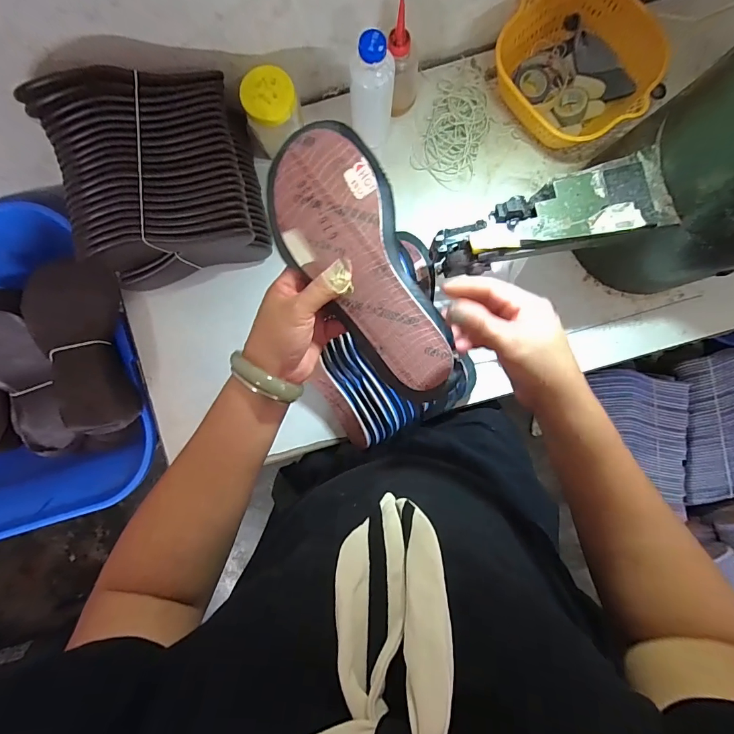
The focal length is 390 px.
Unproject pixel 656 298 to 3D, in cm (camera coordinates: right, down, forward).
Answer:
(45.1, -10.7, 61.3)

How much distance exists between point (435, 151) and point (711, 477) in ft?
3.71

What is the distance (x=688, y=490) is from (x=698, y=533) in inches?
5.12

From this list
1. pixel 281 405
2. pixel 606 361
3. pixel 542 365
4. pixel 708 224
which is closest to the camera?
pixel 542 365

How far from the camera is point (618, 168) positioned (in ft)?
1.43

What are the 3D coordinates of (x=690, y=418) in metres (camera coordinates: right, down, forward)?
(0.885, 0.141, 1.078)

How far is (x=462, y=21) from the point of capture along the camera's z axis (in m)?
0.57

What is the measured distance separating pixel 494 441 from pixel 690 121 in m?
0.42

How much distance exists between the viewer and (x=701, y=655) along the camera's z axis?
0.27 meters

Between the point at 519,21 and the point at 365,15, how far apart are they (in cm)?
21.6

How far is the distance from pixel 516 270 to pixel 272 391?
44.4 cm

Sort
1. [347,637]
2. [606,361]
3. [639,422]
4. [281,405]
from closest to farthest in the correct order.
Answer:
[347,637]
[281,405]
[606,361]
[639,422]

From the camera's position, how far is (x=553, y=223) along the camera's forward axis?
0.43m

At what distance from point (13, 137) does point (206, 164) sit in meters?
0.29

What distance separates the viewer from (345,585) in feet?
0.66

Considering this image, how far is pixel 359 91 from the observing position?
0.51 metres

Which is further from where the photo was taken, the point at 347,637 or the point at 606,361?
the point at 606,361

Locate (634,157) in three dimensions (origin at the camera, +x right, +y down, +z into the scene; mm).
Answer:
(296, -232, 436)

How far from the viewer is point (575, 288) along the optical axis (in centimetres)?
60.7

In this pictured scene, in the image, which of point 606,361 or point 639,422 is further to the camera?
point 639,422

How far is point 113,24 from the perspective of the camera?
43.4cm

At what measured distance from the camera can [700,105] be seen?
0.39 m

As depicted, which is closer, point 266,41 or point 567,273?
point 266,41
